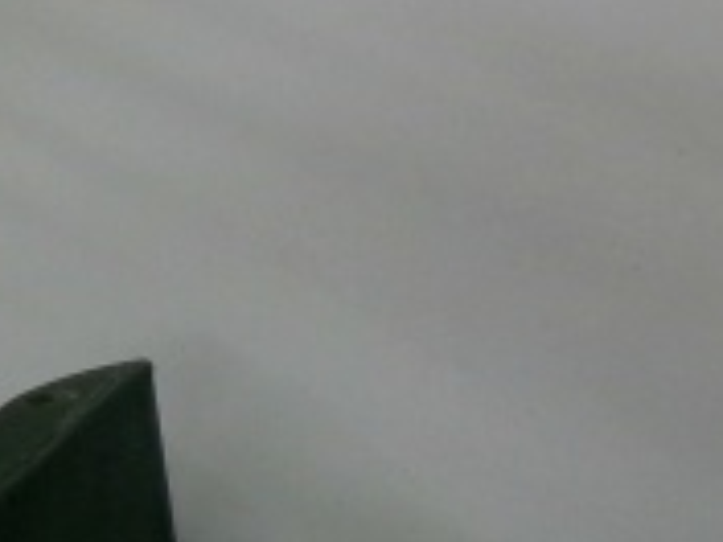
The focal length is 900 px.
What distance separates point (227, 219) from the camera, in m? 0.12 metres.
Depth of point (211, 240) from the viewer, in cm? 12 centimetres.
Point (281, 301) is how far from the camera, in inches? 4 inches.
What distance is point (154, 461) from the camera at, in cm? 8 centimetres.
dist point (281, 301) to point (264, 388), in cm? 1 centimetre.
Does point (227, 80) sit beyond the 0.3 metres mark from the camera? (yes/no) No.
